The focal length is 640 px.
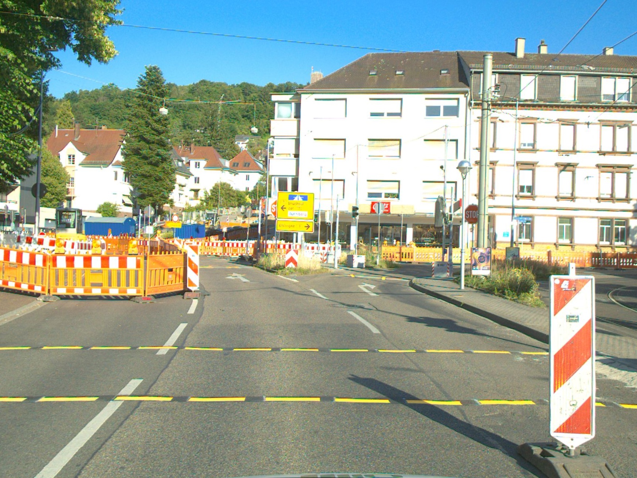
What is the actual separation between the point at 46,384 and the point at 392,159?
142ft

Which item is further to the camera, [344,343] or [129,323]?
[129,323]

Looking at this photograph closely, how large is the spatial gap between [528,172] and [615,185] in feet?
21.3

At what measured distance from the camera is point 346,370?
759 cm

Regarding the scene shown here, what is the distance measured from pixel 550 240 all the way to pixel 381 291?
3217 centimetres

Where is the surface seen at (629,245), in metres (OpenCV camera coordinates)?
(22.98, 0.47, 47.48)

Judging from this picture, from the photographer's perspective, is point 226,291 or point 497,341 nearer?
point 497,341

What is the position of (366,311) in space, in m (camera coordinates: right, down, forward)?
(1.03, 1.47, 13.66)

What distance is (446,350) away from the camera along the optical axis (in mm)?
8989

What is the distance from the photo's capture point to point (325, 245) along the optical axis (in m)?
45.7

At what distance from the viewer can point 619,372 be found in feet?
25.2

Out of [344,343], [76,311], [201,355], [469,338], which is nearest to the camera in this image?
[201,355]

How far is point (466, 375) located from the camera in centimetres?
739

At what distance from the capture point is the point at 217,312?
42.8 ft

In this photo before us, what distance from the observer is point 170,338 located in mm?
9579

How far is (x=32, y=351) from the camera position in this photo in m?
8.47

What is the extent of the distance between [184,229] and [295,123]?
1479 centimetres

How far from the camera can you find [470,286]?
20.0m

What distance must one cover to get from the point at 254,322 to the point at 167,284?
499 centimetres

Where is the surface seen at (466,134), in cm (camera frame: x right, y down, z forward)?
(1101, -736, 4769)

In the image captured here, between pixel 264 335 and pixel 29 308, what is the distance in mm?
6097

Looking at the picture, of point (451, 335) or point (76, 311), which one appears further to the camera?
point (76, 311)

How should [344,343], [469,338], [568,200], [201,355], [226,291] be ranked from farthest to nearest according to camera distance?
[568,200], [226,291], [469,338], [344,343], [201,355]
